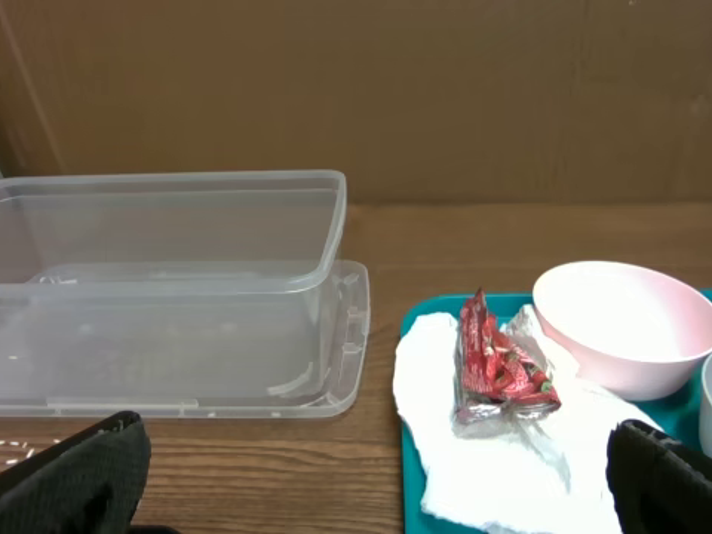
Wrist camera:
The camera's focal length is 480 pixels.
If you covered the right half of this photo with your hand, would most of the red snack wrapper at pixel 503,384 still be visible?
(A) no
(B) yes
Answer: (A) no
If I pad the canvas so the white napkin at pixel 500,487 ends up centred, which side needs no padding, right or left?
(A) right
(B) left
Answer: (B) left
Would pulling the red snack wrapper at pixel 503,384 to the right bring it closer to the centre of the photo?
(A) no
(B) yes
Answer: (A) no
